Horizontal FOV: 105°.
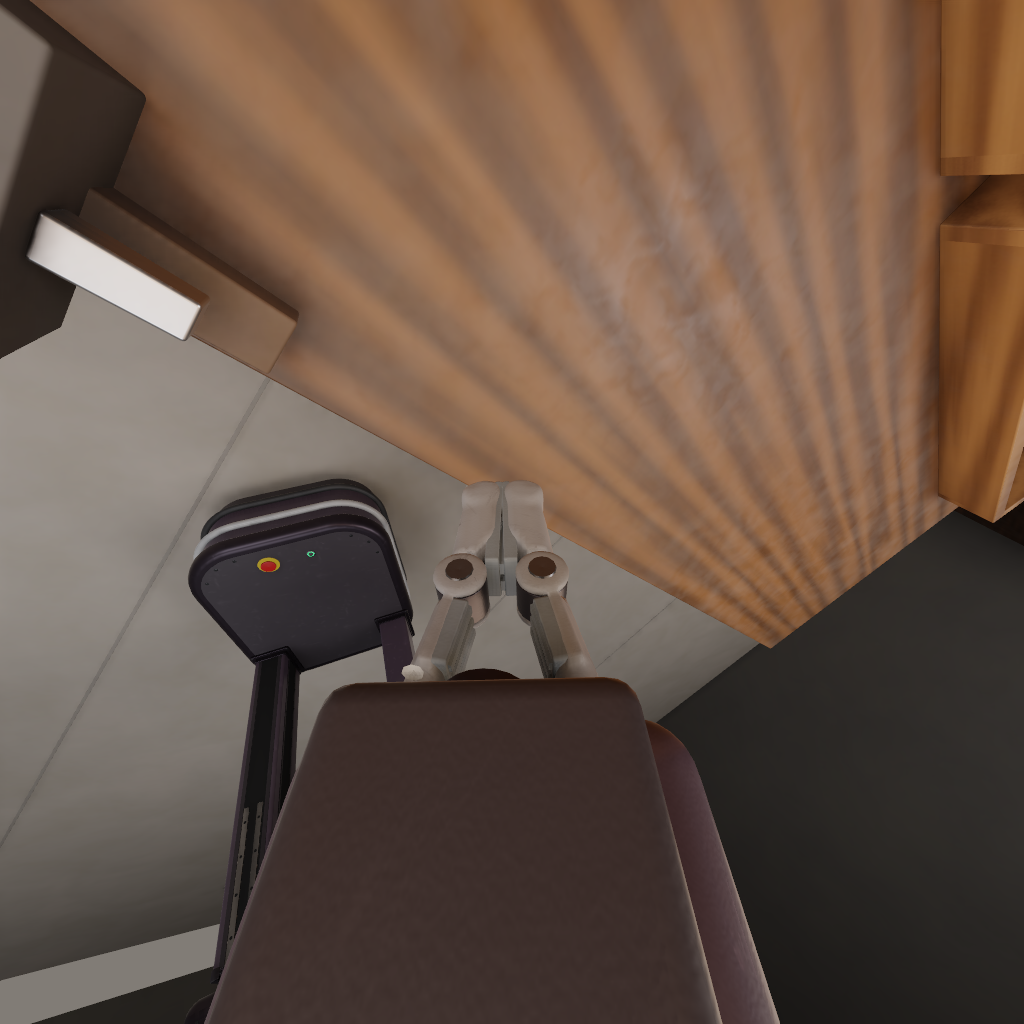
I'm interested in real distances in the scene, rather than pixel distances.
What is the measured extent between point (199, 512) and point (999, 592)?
15.367ft

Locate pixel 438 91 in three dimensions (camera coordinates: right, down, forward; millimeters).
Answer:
(-38, -217, 203)

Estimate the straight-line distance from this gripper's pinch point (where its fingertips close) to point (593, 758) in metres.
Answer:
0.089

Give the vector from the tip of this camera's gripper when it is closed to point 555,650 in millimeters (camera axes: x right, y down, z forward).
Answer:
(11, 25, -42)

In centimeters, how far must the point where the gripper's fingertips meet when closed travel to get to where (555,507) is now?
30.2

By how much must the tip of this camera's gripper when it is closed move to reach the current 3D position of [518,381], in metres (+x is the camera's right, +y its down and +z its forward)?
(0.008, -0.108, 0.196)

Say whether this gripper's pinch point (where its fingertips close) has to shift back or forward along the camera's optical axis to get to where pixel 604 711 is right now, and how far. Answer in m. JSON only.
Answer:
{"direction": "back", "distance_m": 0.084}

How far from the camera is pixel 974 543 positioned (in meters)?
2.948

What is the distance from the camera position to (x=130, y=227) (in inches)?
6.87

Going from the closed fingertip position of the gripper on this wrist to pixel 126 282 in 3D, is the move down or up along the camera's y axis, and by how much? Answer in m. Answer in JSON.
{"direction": "up", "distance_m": 0.095}

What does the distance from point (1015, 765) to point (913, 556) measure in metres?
1.416

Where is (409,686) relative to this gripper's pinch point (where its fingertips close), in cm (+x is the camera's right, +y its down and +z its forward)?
(-0.7, 1.4, -8.1)

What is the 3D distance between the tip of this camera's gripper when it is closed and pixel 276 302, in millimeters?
202

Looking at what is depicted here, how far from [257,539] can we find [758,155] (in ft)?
3.509

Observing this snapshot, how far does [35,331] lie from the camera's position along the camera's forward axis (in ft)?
0.595

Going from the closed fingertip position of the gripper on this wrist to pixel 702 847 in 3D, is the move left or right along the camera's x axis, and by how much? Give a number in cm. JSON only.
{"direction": "right", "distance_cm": 2.5}

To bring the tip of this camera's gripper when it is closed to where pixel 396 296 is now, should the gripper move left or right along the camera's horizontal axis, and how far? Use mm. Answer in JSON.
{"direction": "left", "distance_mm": 71}

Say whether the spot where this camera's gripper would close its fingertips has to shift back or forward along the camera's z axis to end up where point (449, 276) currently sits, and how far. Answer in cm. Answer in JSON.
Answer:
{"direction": "forward", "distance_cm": 13.4}

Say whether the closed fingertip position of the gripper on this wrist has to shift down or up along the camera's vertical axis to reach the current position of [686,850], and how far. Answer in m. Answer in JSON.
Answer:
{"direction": "down", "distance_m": 0.036}

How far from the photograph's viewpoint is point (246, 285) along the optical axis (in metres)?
0.206
